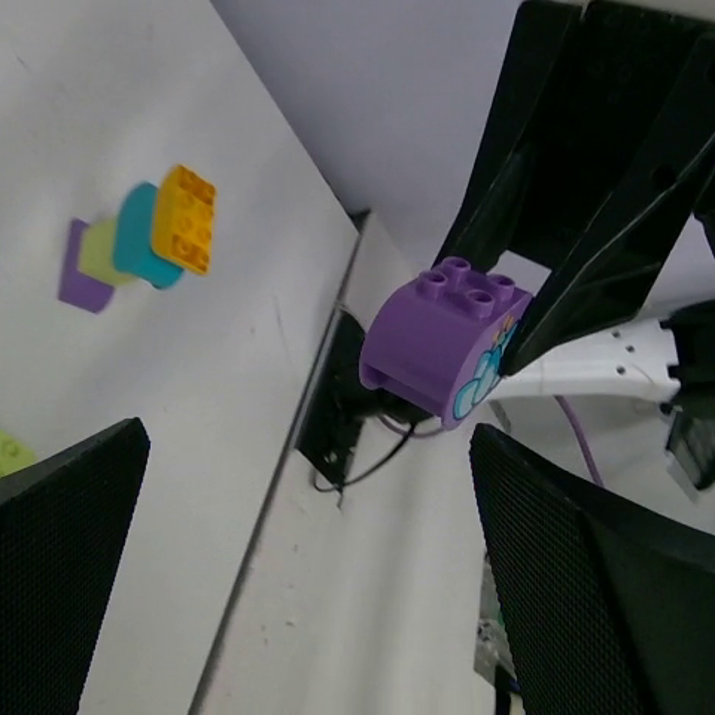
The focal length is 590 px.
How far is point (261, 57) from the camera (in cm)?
68.0
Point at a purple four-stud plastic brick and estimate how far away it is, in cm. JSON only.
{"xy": [438, 335], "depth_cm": 16.5}
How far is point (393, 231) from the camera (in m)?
0.84
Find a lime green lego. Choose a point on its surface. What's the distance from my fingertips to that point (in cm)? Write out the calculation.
Where the fingertips would meet: pixel (305, 430), depth ≈ 14.9 cm
Lime green lego: pixel (97, 267), depth ≈ 38.9 cm
Ahead = object depth − fingertip depth = 38.9 − 14.9 = 24.0 cm
Right of the fingertips ≈ -14.9 cm
Down from the fingertips ≈ -8.1 cm
Total distance = √(ahead² + right² + down²) = √(24.0² + (-14.9)² + (-8.1)²) = 29.4 cm
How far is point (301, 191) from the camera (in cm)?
68.6
